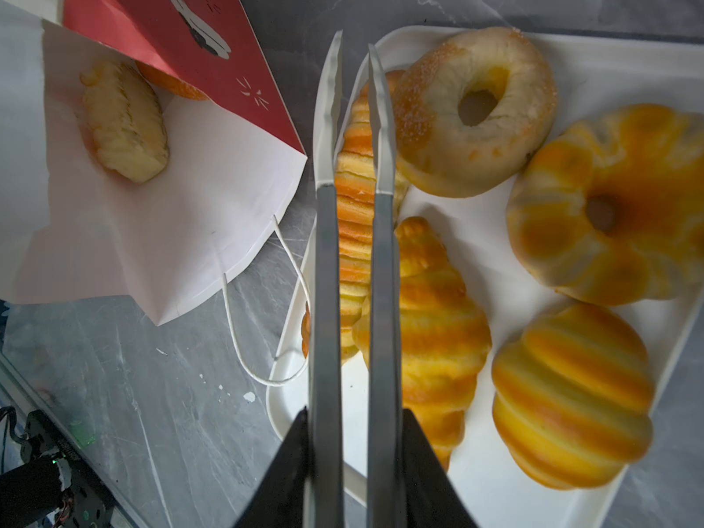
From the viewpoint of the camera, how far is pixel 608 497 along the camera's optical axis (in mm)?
159

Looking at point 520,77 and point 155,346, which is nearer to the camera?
point 520,77

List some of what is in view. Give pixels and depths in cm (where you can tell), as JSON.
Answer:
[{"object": "white cord handle", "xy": [271, 382]}, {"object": "ridged loaf", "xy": [352, 218], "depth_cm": 19.8}, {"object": "paper bag", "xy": [141, 229]}, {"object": "ring bagel", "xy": [427, 137]}, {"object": "pumpkin bun", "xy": [643, 183], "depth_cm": 13.1}]

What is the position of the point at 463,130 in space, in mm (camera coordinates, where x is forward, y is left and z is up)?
(161, -62, 69)

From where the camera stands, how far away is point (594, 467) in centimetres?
13.5

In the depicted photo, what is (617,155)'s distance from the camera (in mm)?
129

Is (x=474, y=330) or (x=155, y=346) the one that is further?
(x=155, y=346)

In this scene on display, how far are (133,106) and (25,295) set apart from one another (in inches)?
6.96

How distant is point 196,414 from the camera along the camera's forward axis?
0.998 ft

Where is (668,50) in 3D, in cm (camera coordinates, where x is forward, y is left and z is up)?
(14.8, -16.4, 10.4)

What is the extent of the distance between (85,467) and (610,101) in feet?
2.024

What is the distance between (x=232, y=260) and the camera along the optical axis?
10.13 inches

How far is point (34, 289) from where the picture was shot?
0.178m

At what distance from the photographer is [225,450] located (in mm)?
289

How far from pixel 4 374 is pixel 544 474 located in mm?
724

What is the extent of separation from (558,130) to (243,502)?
37.5 cm

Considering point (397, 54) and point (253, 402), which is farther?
point (253, 402)

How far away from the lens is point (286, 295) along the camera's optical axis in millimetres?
259
